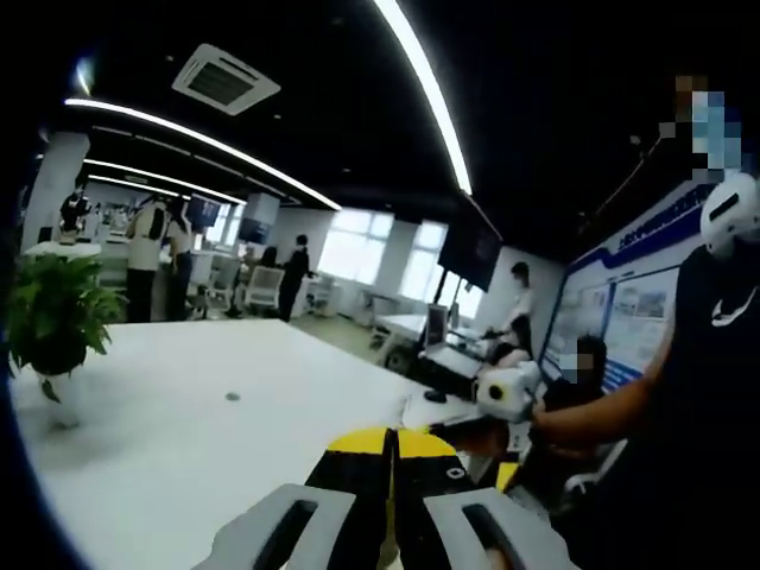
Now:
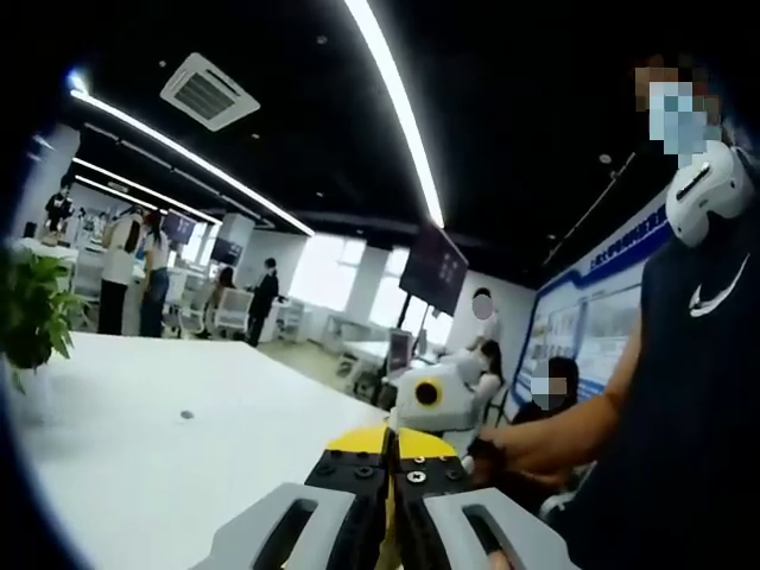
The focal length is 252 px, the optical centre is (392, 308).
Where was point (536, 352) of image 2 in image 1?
[564, 328]
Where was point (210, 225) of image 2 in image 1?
[234, 205]
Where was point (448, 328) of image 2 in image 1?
[478, 301]
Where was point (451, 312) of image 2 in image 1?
[485, 287]
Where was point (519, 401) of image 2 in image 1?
[547, 379]
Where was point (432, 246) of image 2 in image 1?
[469, 223]
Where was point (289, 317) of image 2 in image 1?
[318, 292]
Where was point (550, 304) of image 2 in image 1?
[579, 281]
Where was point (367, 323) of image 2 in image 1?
[396, 296]
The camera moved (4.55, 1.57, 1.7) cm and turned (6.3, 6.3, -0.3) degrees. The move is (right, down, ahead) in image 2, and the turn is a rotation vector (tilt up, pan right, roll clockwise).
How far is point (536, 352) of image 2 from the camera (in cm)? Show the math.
Match in image 1: (564, 328)
Lens distortion: too large to triangulate
Depth by eye ≈ 305.4 cm
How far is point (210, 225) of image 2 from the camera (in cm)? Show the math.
Match in image 1: (234, 205)
Lens distortion: too large to triangulate
Depth by eye ≈ 477.4 cm
